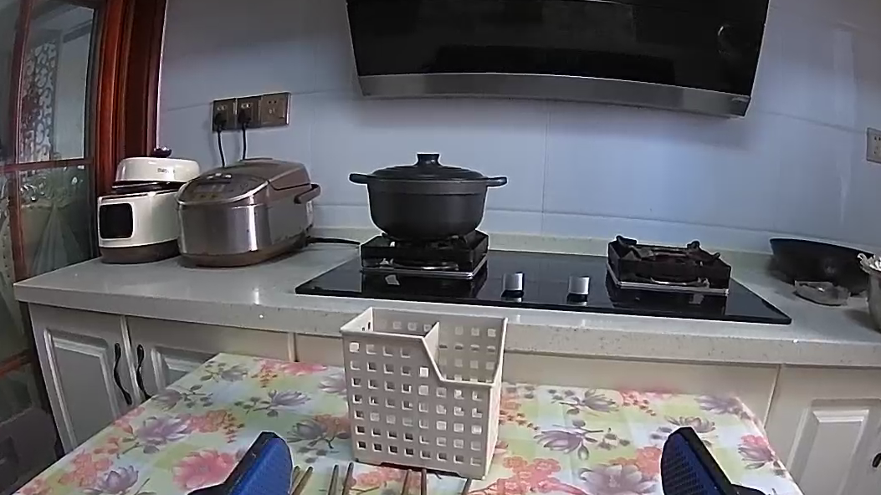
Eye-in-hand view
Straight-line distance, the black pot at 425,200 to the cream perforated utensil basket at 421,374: 19.0 in.
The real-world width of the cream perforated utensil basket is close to 5.7 in.
